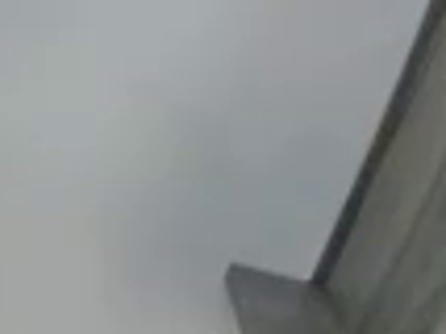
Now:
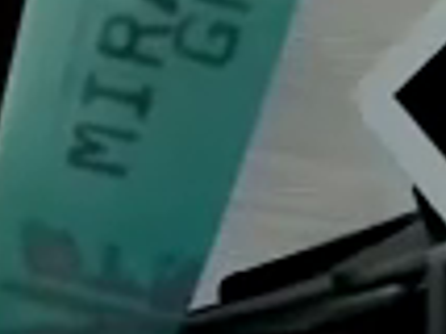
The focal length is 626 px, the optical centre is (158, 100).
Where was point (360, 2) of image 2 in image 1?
out of view
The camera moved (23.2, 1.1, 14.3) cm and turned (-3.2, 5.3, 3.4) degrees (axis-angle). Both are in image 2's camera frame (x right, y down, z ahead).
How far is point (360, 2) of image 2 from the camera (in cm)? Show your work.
Match in image 1: out of view, so can't triangulate
Estimated depth ≈ 27.2 cm
